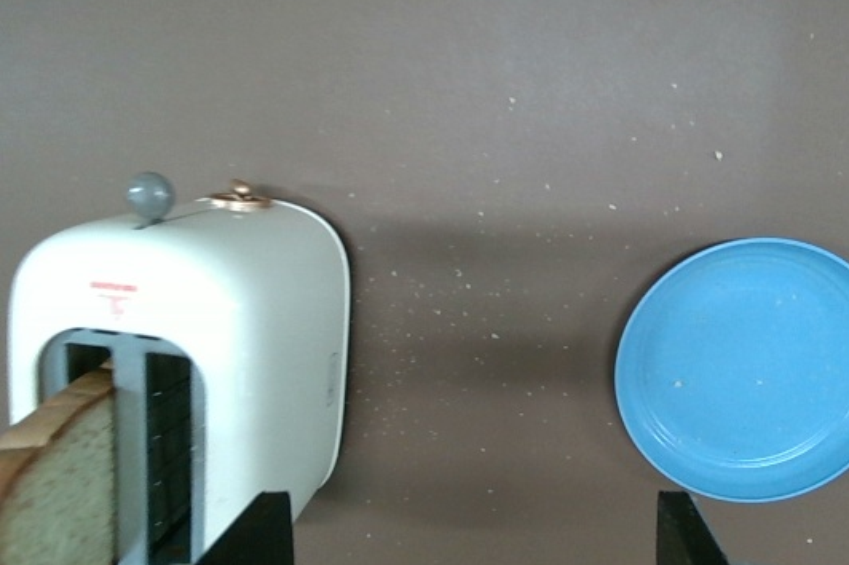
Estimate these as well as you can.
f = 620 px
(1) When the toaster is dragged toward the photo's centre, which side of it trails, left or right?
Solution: Left
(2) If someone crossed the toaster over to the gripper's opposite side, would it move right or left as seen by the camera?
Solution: Right
